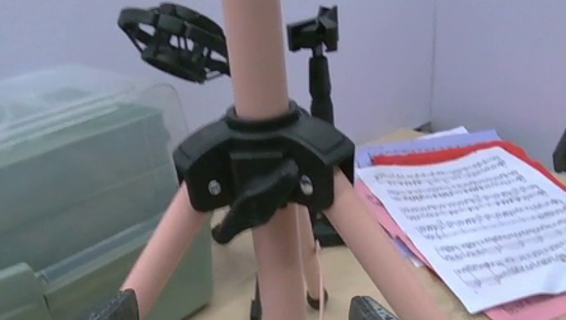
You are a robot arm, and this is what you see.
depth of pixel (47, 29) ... 55.5 cm
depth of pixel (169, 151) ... 45.6 cm
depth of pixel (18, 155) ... 36.3 cm
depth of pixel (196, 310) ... 50.5 cm
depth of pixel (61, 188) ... 38.6 cm
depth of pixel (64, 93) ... 43.7 cm
